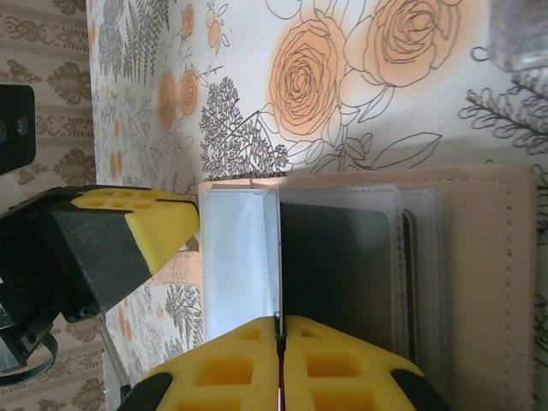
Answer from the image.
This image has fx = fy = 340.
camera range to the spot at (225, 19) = 15.8 cm
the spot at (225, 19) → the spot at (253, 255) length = 11.2 cm
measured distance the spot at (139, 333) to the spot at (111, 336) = 20.8 cm
